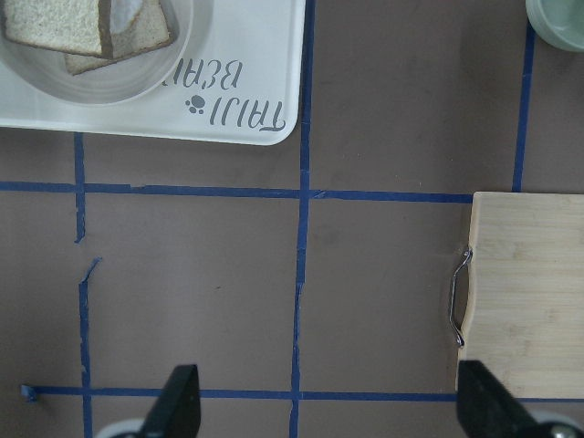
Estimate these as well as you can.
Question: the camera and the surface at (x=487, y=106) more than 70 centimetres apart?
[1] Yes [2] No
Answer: 2

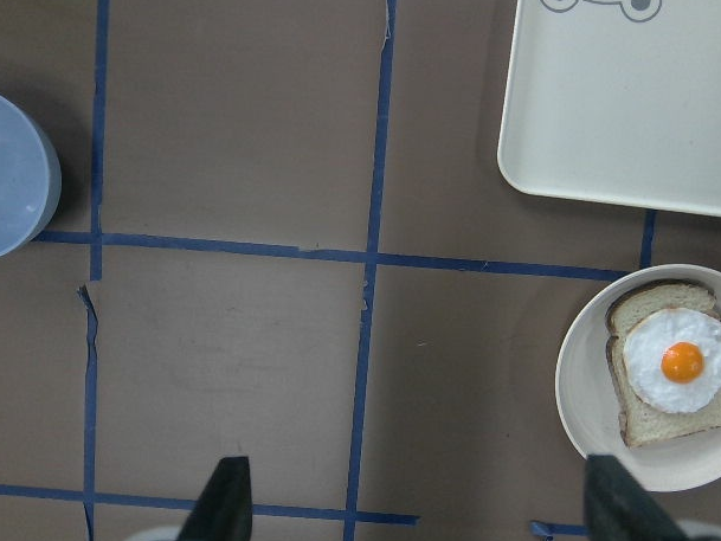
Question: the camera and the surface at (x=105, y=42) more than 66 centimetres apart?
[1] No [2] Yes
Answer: 1

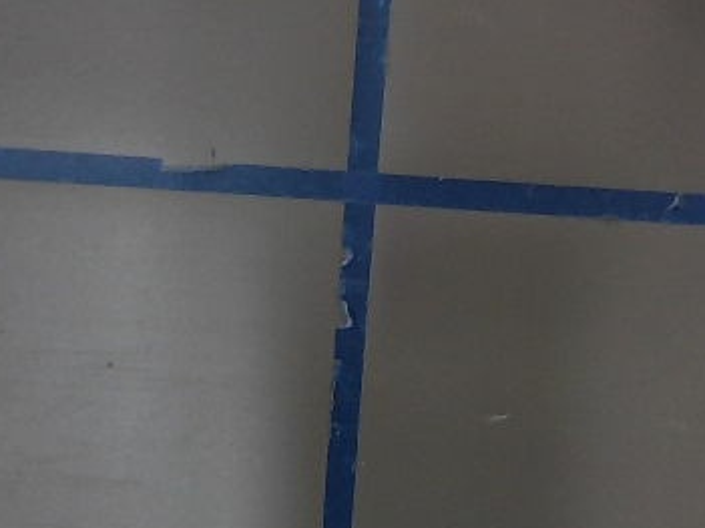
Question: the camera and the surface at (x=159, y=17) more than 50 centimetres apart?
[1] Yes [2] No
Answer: 2

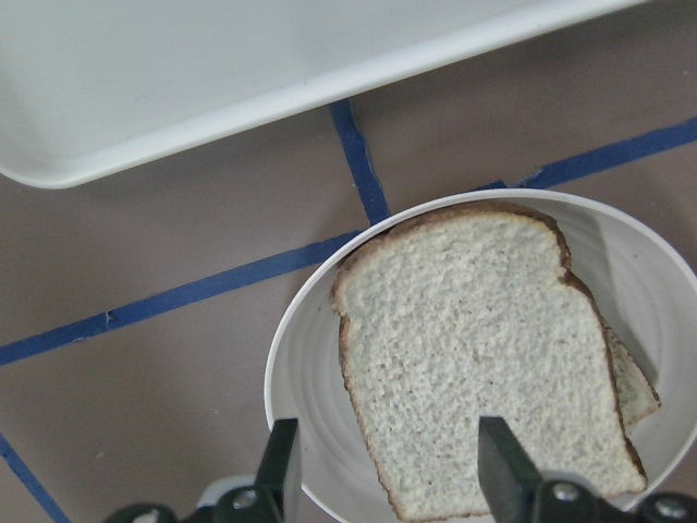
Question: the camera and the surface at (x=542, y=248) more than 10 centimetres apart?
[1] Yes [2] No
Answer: 1

